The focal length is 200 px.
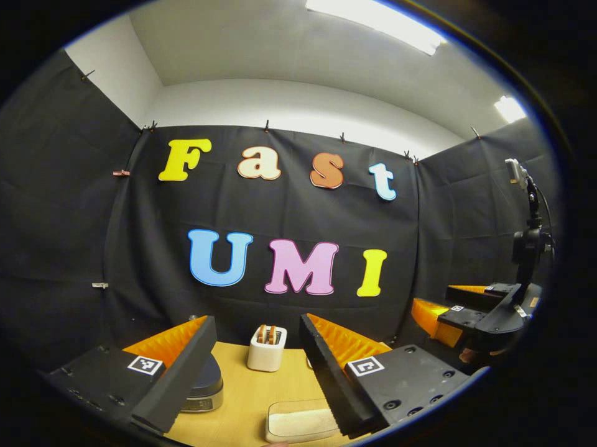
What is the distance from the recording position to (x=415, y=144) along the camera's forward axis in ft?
4.169

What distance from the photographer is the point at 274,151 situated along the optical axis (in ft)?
3.482

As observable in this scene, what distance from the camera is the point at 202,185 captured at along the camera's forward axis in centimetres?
96.3

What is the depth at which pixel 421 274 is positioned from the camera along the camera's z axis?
0.919 metres

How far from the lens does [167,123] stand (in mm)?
1023

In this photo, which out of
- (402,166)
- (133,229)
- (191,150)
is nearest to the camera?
(133,229)

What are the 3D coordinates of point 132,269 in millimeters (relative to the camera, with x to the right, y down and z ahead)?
(-895, 291, 779)

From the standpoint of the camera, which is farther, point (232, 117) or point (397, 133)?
point (397, 133)

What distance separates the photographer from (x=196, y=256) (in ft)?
2.891

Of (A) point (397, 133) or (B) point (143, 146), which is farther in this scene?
(A) point (397, 133)

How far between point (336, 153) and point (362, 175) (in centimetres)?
20.8

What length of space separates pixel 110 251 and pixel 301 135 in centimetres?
137.3

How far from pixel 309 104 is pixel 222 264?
132.5cm

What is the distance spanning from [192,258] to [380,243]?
1002 mm

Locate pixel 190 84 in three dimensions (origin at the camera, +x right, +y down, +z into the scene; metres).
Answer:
(-0.817, -1.372, 1.099)

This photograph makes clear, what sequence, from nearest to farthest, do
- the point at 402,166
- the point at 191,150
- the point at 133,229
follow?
the point at 133,229, the point at 191,150, the point at 402,166

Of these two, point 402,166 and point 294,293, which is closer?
point 294,293

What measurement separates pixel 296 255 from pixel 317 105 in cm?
117.6

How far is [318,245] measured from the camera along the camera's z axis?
3.262 ft

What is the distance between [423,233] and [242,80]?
5.869 feet

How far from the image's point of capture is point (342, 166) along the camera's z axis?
1090mm

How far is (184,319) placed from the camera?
0.794 m

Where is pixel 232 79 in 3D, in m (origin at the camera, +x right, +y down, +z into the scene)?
(-0.460, -1.376, 1.170)
